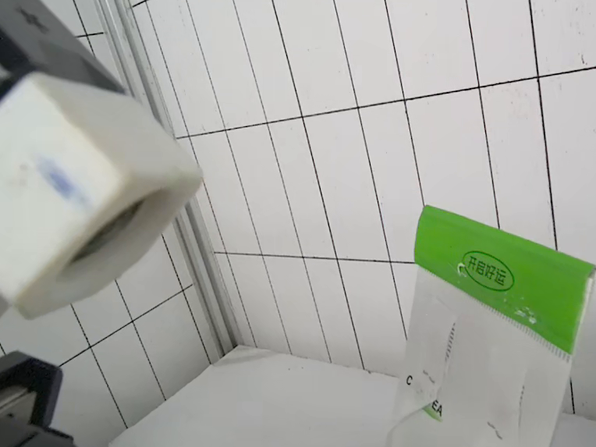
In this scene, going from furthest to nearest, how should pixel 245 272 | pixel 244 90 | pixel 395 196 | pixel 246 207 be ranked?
pixel 245 272
pixel 246 207
pixel 244 90
pixel 395 196

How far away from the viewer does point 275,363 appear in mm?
710

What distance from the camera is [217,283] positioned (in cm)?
80.8

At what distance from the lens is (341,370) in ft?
2.112

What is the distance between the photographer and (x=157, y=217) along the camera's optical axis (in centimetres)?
10.2

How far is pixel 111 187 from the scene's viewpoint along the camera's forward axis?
0.264 feet

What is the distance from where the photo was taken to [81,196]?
81mm

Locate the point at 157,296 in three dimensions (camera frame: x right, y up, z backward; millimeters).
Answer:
(-186, -95, -764)

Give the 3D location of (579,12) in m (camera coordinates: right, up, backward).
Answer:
(0.207, 0.145, -0.359)

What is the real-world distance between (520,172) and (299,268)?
0.323m

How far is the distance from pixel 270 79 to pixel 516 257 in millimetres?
439

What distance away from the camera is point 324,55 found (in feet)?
1.756

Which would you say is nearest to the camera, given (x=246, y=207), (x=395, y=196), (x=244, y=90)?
(x=395, y=196)

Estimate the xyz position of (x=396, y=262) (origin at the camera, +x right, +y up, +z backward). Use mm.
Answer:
(109, -40, -559)

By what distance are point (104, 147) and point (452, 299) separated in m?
0.203

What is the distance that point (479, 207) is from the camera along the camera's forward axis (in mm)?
468

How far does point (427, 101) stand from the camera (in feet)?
1.542

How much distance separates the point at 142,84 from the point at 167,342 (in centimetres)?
32.6

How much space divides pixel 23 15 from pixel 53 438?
0.085 m

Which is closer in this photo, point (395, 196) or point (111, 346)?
point (395, 196)

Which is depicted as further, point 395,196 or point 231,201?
point 231,201

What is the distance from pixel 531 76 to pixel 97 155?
1.302 feet

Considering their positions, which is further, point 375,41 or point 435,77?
point 375,41
